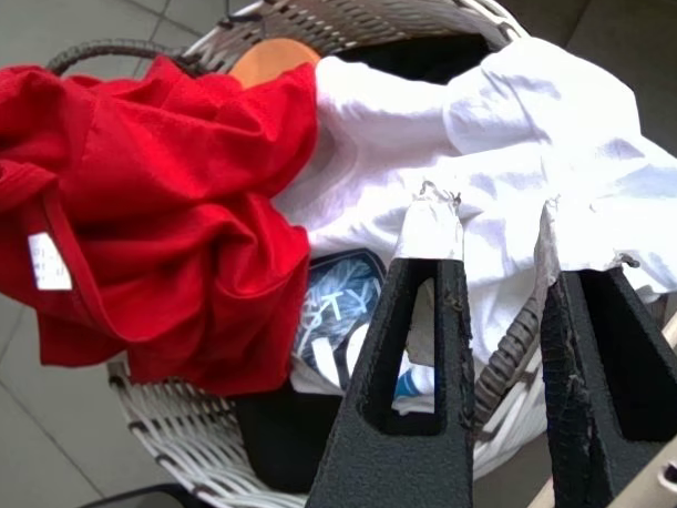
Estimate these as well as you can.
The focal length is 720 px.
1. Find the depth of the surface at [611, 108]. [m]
0.326 m
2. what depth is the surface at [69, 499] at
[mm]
1046 mm
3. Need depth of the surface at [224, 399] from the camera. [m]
0.570 m
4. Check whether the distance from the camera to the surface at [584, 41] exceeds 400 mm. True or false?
true
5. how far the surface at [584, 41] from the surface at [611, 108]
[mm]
424 mm
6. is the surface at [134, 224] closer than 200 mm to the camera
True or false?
false
